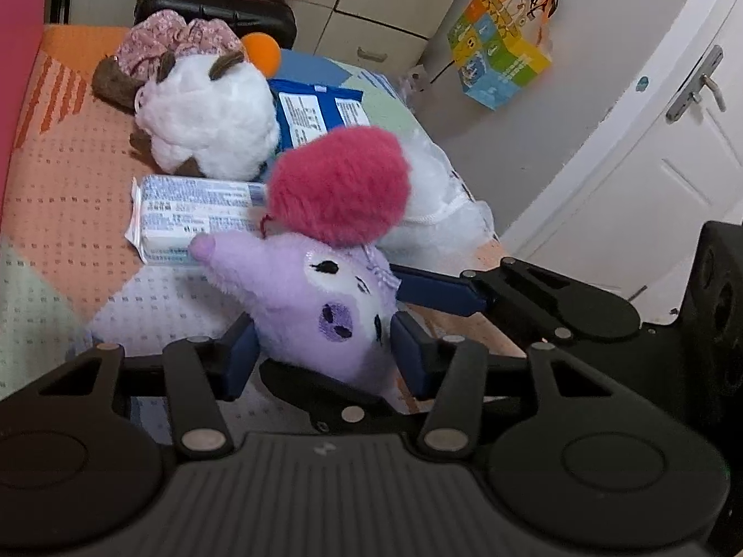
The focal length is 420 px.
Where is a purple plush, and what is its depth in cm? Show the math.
Location: (318, 303)
Edge pixels: (281, 361), (304, 236)
Size in the image = sqrt((304 - 281)**2 + (361 - 236)**2) = 127 px
True size ~ 4.7 cm
Depth = focal length * true size / size in the image = 420 * 4.7 / 127 = 15.5 cm
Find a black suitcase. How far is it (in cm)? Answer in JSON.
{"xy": [248, 10], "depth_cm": 77.6}
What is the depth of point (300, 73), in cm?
37.8
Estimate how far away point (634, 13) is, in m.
0.559
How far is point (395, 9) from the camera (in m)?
1.065
